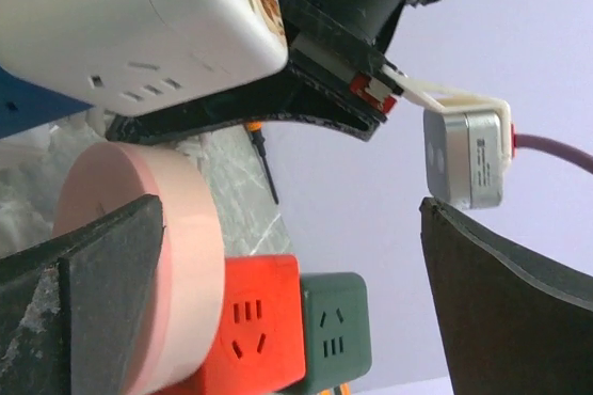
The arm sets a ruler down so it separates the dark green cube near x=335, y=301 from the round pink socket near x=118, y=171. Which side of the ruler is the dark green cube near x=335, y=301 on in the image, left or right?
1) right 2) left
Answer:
1
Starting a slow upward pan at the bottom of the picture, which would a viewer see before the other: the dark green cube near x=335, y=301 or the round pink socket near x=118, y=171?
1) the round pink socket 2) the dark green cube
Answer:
2
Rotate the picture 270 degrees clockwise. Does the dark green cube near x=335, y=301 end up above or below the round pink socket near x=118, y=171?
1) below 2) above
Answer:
2
